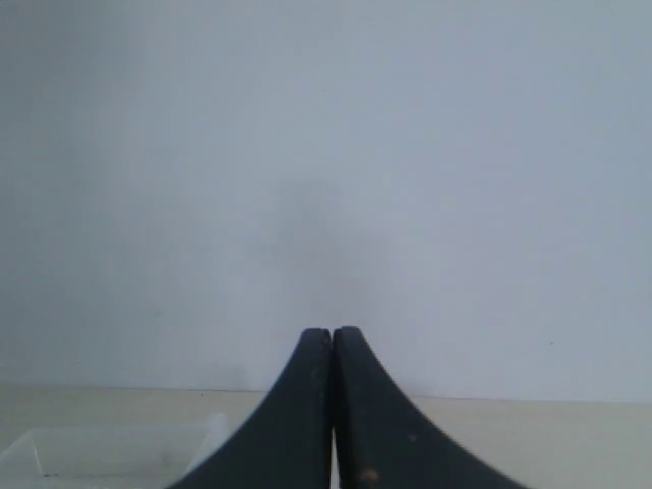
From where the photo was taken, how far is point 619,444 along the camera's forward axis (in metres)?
0.548

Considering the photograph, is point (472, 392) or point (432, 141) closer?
point (432, 141)

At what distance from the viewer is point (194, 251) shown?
68.6cm

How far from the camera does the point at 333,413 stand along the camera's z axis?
0.340 feet

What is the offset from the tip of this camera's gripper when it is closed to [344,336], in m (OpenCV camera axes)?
(0.003, -0.009, -0.010)

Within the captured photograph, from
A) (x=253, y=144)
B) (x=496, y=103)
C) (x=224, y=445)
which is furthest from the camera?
(x=253, y=144)

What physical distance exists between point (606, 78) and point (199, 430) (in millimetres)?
558

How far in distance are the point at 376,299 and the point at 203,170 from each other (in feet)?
0.912

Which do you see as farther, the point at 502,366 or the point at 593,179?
the point at 502,366

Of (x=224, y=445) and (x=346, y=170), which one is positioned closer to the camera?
(x=224, y=445)

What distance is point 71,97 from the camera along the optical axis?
658 mm

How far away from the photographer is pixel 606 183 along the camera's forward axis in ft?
1.795

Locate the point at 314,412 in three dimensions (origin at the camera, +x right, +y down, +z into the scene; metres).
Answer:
(-0.002, 0.030, 0.081)

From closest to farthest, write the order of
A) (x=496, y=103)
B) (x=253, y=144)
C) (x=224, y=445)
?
(x=224, y=445) < (x=496, y=103) < (x=253, y=144)

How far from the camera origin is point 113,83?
640 mm

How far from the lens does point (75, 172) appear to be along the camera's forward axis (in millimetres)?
692

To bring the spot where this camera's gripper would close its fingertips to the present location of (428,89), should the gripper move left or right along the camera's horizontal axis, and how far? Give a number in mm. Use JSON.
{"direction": "right", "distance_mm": 114}

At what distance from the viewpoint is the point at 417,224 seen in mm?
605

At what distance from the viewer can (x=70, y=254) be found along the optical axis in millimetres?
734

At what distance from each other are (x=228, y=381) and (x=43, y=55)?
505mm

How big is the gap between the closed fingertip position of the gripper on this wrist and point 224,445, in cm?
5.0

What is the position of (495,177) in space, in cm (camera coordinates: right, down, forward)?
(19.3, -5.4, 57.0)

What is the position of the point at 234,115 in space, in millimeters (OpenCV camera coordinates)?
(-110, -135, 617)

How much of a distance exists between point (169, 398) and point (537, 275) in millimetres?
531

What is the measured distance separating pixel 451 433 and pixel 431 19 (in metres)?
0.468

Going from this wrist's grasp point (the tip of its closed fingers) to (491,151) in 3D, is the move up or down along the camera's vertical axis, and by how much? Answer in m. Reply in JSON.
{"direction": "up", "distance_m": 0.117}

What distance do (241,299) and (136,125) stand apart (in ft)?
0.876
